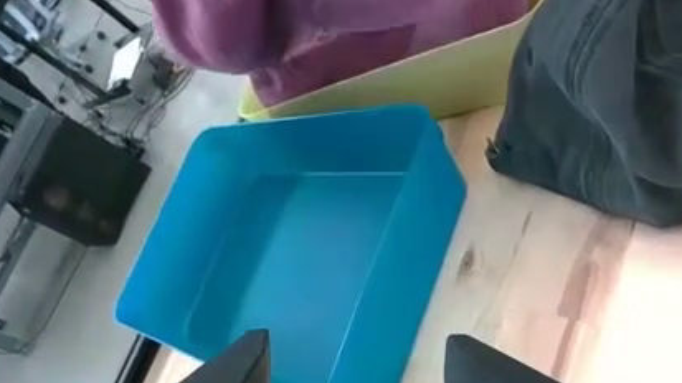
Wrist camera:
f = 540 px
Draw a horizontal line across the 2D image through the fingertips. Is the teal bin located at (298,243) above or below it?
above
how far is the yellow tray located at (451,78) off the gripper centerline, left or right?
7.3 centimeters right
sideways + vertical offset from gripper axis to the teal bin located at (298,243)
2.5 centimeters left, 7.4 centimeters down
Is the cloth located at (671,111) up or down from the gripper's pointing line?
up
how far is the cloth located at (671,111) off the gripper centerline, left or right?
13.3 centimeters right
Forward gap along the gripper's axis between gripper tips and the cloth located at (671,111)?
12.6 centimeters
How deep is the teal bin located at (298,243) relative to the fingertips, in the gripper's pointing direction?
30.2 centimeters
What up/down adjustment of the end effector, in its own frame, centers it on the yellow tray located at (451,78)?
5.0 centimeters up
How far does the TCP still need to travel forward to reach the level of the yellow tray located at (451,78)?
25.1 centimeters
